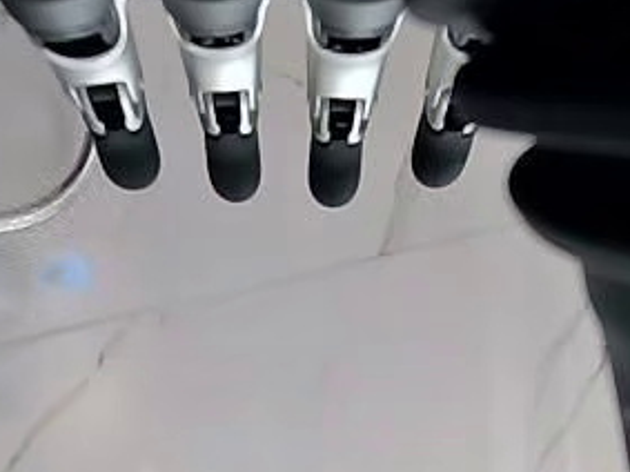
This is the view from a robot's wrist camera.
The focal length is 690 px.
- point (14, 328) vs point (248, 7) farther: Point (14, 328).
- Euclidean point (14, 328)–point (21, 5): 0.72m.
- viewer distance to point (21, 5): 0.10m.
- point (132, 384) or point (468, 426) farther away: Point (468, 426).
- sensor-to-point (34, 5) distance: 0.10m.
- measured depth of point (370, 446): 0.95m.
